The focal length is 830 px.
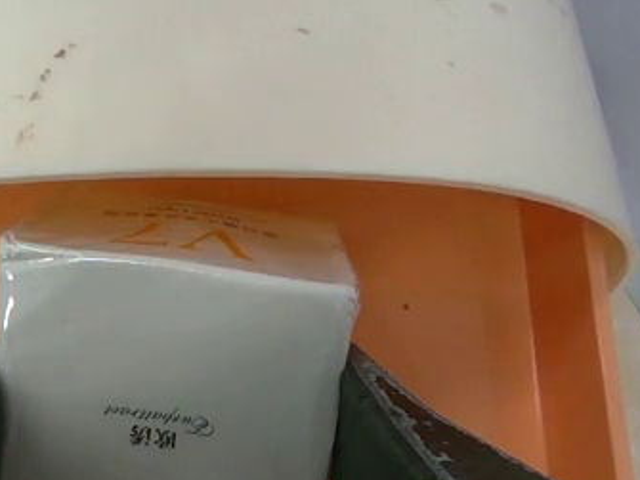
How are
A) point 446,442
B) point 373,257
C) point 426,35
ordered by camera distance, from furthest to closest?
point 373,257
point 426,35
point 446,442

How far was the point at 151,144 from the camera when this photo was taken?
0.124 m

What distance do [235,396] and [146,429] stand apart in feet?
0.049

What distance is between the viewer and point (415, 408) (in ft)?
0.377

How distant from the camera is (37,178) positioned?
120 millimetres

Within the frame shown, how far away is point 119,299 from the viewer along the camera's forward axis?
0.123 metres

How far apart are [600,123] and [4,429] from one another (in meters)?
0.138

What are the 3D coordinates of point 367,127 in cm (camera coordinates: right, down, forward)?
(0.7, -1.8, 13.5)

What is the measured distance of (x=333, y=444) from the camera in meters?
0.134

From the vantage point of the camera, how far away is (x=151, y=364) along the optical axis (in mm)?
125

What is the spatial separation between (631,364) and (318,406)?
326 millimetres

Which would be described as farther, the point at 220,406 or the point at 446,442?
the point at 220,406

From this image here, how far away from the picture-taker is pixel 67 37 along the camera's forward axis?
128 mm

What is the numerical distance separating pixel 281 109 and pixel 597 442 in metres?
0.106

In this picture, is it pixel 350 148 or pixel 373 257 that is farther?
pixel 373 257

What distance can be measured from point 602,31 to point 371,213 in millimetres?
267

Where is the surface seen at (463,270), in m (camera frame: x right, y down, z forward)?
(0.034, 0.008, 0.212)

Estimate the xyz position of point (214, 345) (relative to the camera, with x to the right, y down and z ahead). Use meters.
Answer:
(-0.016, 0.016, 0.126)

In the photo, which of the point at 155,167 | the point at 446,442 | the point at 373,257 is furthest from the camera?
the point at 373,257

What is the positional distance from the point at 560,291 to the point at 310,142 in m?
0.094

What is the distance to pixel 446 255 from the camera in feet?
0.695

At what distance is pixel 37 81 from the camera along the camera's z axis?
125mm

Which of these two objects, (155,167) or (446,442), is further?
(155,167)
